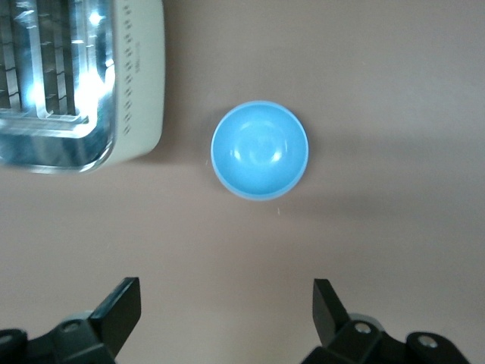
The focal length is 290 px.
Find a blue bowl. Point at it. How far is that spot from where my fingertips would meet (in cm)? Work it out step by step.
Where the fingertips would meet: at (226, 296), depth ~ 16.4 cm
Blue bowl: at (260, 142), depth ~ 43.6 cm
Forward = object depth - fingertip depth = 43.6 - 16.4 = 27.2 cm
Right of the fingertips ~ 3.3 cm
Down from the fingertips ~ -12.6 cm
Straight-line distance = sqrt(forward**2 + right**2 + down**2) = sqrt(27.2**2 + 3.3**2 + (-12.6)**2) = 30.2 cm
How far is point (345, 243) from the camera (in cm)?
48.0
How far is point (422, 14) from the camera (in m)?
0.41
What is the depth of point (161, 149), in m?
0.46
